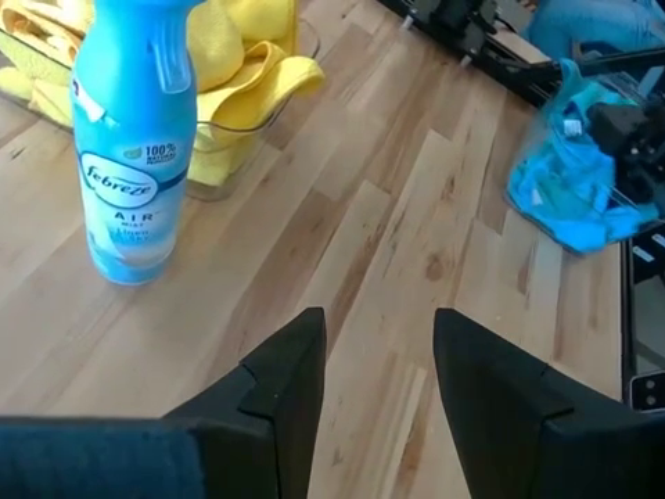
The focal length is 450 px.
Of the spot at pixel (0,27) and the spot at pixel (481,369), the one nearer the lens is the spot at pixel (481,369).
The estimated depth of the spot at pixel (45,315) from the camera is 31.3 centimeters.
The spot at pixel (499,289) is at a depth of 48.6 centimeters.
